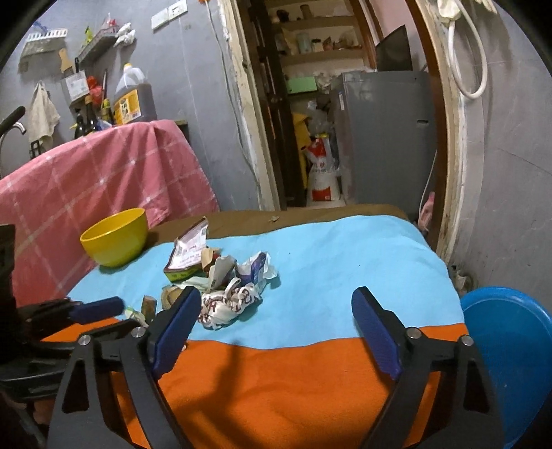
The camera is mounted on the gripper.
In this photo, of the printed white wad located at <228, 304> and the spot at <384, 211>, the one closer to the camera is the printed white wad located at <228, 304>.
In this photo, of the spot at <296, 180> and the spot at <187, 372>, the one closer to the camera is the spot at <187, 372>.
In this photo, of the spot at <308, 313> and the spot at <343, 213>, the one closer to the camera is the spot at <308, 313>.
In this photo, of the spot at <149, 73> and the spot at <352, 126>, the one closer to the camera is the spot at <149, 73>.
The actual distance between the printed white wad located at <228, 304> and the spot at <149, 73> is close to 89 cm.
A straight line from the spot at <296, 180> to the spot at <343, 213> would be 131 cm long.
